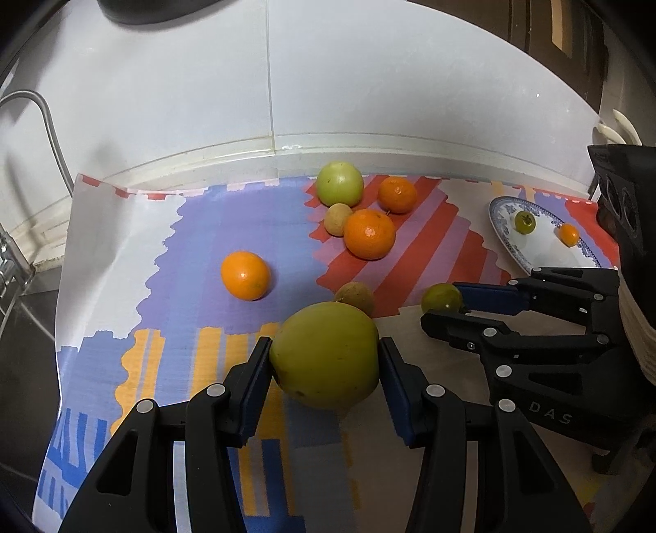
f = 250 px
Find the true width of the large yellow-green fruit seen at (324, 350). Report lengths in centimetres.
Close to 4.4 centimetres.
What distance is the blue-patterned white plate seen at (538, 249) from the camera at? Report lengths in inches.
That's 8.6 inches.
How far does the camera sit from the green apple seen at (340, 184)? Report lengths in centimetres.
22.8 centimetres from the camera.
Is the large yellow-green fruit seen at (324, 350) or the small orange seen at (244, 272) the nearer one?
Should be the large yellow-green fruit.
